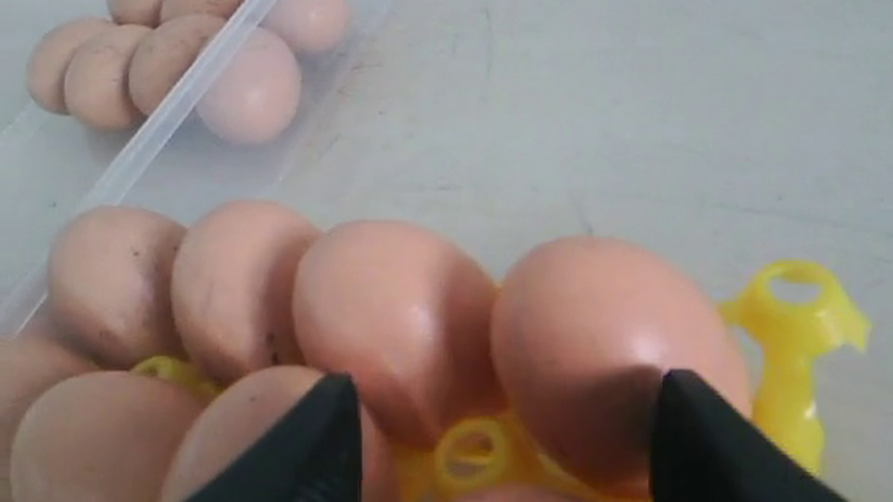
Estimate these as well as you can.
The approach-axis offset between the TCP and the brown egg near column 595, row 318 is 0.6 inches.
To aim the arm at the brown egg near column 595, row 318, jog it 0.6 inches right and 0.4 inches up.
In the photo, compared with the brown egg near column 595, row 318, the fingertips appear lower.
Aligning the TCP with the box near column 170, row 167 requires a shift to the left.
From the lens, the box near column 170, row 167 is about 11.5 inches away.
